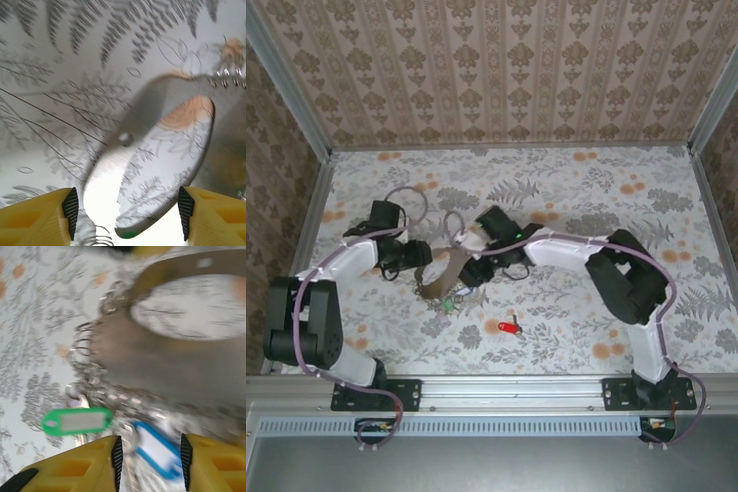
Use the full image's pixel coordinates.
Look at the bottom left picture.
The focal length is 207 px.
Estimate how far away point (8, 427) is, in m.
0.20
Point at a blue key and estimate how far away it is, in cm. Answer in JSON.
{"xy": [155, 447], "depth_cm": 14.0}
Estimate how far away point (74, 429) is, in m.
0.15
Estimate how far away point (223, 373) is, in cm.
13.4
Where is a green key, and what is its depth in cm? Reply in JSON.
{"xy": [76, 421], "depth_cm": 14.4}
